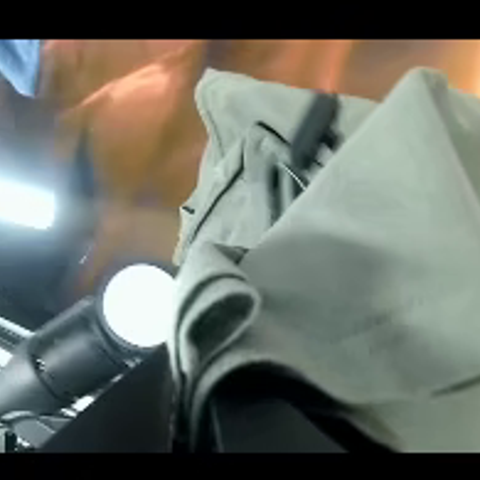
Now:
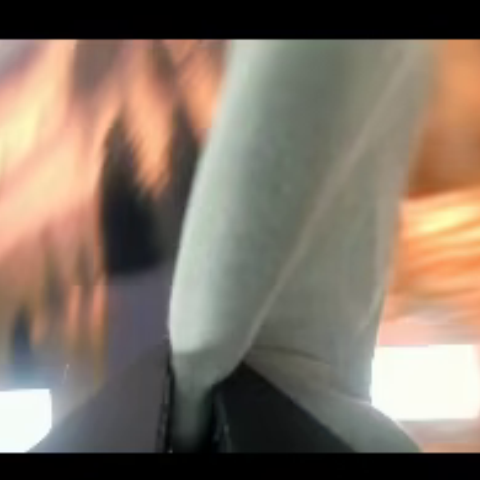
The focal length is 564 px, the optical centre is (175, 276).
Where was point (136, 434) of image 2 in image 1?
on the gripper
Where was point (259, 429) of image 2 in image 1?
on the gripper
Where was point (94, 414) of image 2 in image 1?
on the gripper
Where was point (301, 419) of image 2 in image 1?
on the gripper
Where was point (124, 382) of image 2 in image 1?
on the gripper
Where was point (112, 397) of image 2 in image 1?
on the gripper
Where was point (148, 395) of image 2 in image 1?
on the gripper
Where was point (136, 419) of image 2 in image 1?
on the gripper
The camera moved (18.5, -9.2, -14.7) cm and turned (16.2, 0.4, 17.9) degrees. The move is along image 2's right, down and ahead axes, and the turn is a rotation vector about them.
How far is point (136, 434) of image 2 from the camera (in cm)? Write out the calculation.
In image 1: it moves with the camera, so can't triangulate
Depth ≈ 10.4 cm
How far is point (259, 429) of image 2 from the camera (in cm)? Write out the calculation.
In image 1: it moves with the camera, so can't triangulate
Depth ≈ 10.6 cm
